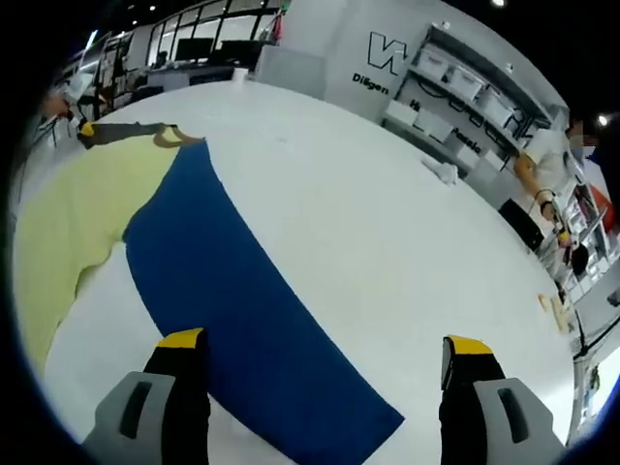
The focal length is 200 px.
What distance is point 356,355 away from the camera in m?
0.156

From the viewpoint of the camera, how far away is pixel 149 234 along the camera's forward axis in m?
0.152

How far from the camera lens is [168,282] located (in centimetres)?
13.6

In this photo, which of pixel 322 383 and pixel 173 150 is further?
pixel 173 150

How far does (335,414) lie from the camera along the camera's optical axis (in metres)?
0.115

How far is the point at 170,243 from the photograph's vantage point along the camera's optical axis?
0.516ft

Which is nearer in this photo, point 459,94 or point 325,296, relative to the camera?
point 325,296

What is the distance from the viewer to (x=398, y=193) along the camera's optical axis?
14.62 inches

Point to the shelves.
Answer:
(475, 107)

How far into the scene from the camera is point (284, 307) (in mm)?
163

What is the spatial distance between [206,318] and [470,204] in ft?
2.398

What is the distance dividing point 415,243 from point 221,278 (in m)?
0.259

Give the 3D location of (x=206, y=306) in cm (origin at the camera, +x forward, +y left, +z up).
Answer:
(13.9, 9.0, -5.0)

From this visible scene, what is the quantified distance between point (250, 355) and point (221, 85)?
3.298 feet

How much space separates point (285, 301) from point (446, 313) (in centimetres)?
20.0

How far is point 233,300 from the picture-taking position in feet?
0.495

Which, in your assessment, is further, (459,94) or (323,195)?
(459,94)

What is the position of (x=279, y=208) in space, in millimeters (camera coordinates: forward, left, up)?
(238, 49, 40)

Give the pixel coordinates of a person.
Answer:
(547, 161)
